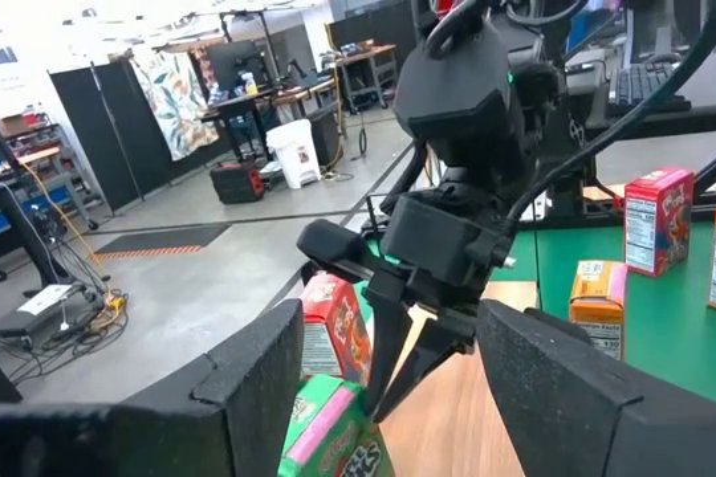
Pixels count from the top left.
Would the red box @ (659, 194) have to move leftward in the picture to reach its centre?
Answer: yes
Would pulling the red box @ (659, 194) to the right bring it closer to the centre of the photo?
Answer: no
